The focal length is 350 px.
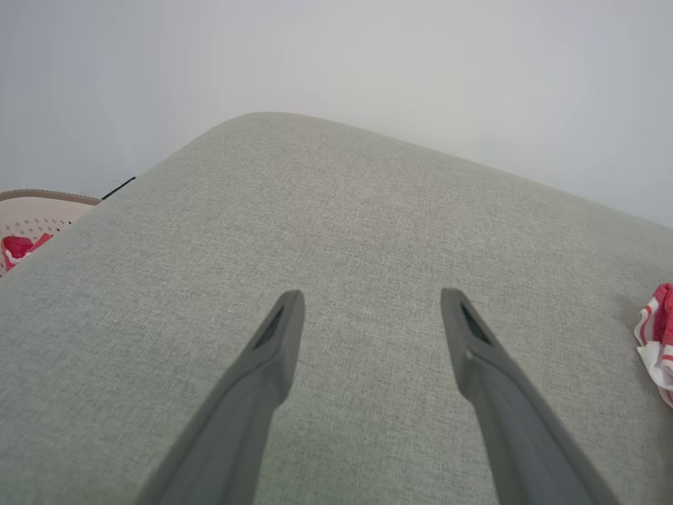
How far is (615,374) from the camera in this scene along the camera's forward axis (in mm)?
203

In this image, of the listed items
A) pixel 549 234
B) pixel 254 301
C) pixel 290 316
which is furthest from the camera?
pixel 549 234

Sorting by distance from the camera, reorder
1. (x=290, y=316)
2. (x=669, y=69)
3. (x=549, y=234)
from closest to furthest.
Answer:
1. (x=290, y=316)
2. (x=549, y=234)
3. (x=669, y=69)

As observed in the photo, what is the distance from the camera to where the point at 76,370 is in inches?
7.26

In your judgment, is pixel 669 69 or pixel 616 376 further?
pixel 669 69

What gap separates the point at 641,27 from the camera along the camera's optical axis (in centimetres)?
38.3

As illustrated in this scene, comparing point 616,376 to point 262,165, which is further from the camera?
point 262,165

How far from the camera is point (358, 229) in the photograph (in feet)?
0.922

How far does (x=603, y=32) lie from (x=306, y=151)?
445mm

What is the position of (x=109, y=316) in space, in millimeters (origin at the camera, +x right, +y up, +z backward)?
(-132, -37, -208)

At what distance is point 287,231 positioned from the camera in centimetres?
27.4

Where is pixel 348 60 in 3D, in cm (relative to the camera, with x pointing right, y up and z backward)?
(1.6, 30.4, -52.0)

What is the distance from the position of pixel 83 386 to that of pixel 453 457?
193 millimetres

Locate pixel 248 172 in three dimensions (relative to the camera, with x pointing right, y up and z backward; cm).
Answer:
(-8.6, 7.8, -33.5)

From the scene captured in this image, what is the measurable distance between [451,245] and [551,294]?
0.086m

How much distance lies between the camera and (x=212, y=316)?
8.40 inches

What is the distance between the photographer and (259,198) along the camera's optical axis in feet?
0.996

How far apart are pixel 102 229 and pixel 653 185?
75.9 centimetres

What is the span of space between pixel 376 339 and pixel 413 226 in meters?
0.118

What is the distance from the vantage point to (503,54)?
455 millimetres

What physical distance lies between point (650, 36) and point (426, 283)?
50.2 centimetres

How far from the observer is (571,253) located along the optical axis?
0.922ft

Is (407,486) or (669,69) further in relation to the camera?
(669,69)
